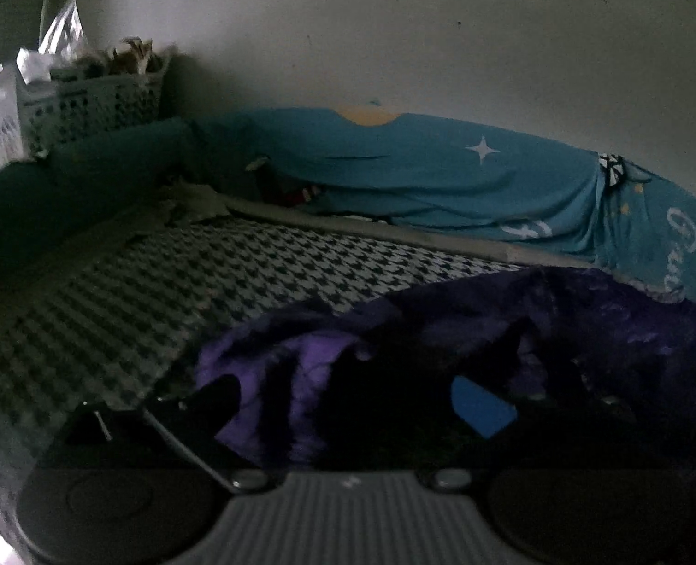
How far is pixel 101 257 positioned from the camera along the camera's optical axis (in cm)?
36.2

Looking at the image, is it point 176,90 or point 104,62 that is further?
point 176,90

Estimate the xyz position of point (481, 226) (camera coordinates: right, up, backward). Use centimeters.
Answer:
(18.1, 7.8, -44.2)

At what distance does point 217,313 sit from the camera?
297 mm

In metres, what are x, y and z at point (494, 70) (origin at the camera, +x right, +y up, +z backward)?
(0.226, 0.334, -0.432)

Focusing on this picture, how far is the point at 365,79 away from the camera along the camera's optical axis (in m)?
0.50

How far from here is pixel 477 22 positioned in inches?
15.88

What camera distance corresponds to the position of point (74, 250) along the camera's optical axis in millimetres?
343

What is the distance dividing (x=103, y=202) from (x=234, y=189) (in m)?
0.22

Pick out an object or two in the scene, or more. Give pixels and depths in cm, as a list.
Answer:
- houndstooth sheet (205, 279): 34.5 cm
- teal printed cloth (436, 177): 44.7 cm

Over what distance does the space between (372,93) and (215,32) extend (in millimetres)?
365

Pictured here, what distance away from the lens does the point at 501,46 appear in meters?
0.41

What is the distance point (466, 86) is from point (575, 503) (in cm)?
56.0

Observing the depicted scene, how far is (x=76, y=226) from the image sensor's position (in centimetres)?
35.5

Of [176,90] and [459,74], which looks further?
[176,90]

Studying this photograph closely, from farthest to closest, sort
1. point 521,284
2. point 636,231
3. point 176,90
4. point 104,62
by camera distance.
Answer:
1. point 176,90
2. point 104,62
3. point 636,231
4. point 521,284

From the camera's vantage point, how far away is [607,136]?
405mm

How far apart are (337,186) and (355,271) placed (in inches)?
6.85
